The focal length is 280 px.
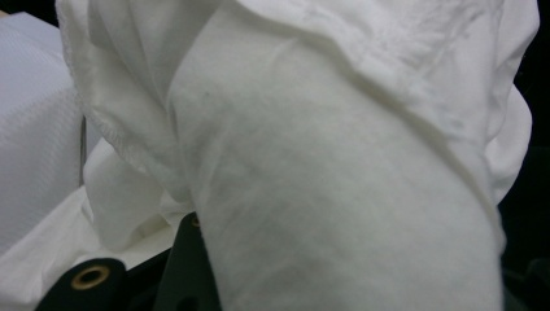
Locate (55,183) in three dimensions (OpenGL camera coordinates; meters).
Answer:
(-0.261, -0.033, -0.331)

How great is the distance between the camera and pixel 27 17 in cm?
52.0

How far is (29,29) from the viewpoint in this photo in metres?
0.499

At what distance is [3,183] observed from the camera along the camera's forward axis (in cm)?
30.8

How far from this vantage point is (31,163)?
0.336 meters

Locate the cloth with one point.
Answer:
[337,195]

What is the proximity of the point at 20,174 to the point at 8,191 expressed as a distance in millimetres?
25

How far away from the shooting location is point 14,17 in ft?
1.651

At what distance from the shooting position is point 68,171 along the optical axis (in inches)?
13.69

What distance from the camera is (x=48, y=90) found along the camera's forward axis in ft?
1.391

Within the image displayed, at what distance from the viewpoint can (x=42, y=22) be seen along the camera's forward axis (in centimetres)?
52.7

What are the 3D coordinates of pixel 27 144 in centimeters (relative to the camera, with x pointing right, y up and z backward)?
(-31.1, 1.4, -35.1)
